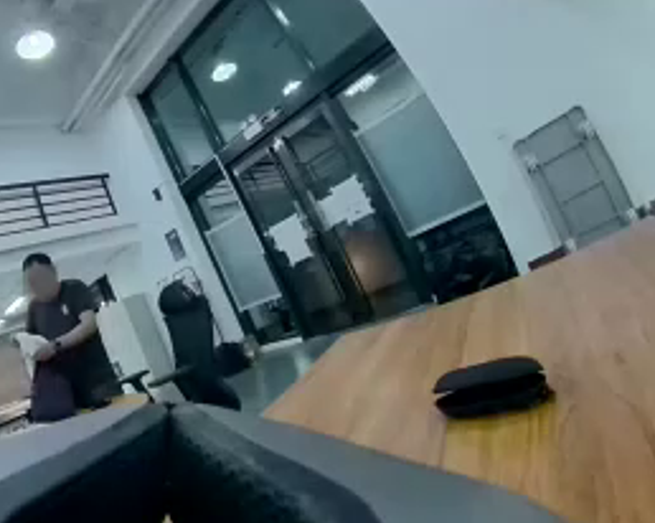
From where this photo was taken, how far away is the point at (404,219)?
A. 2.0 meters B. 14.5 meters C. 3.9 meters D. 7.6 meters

C

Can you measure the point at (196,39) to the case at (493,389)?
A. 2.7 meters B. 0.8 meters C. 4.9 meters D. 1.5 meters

C

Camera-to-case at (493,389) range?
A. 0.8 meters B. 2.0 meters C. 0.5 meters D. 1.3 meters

C

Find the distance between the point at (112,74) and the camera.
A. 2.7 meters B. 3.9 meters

B

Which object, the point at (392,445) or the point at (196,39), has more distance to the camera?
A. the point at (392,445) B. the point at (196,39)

B

